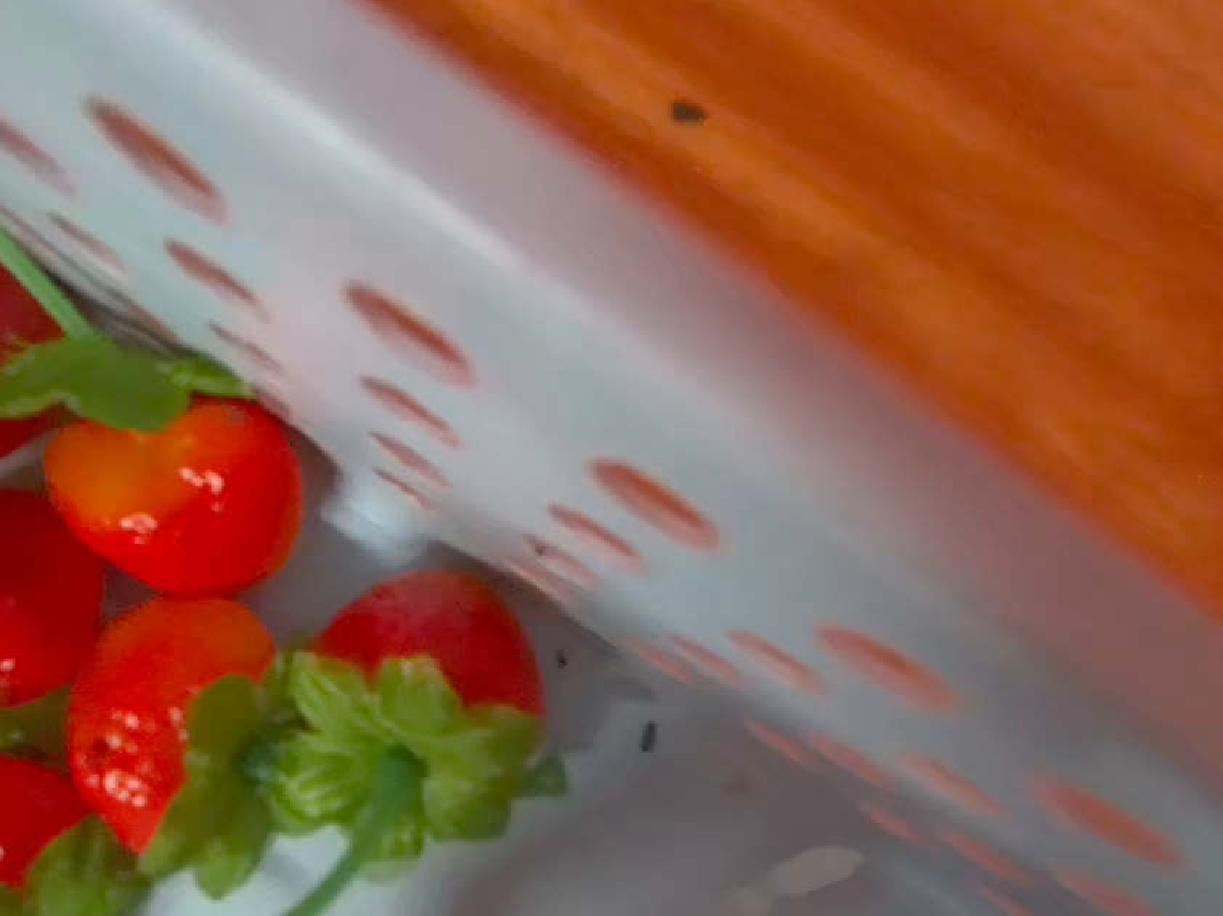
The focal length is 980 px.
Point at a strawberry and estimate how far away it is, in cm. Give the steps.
Location: (179, 503)
Edge pixels: (68, 524), (300, 479)
Size in the image = √((300 - 68)² + (524 - 479)²) = 236 px
Physical size ≈ 2.4 cm
Distance from the camera = focal length · physical size / size in the image = 980 · 2.4 / 236 = 10.0 cm
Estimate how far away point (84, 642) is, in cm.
10.5
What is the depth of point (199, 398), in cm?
10.3
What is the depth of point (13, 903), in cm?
9.8
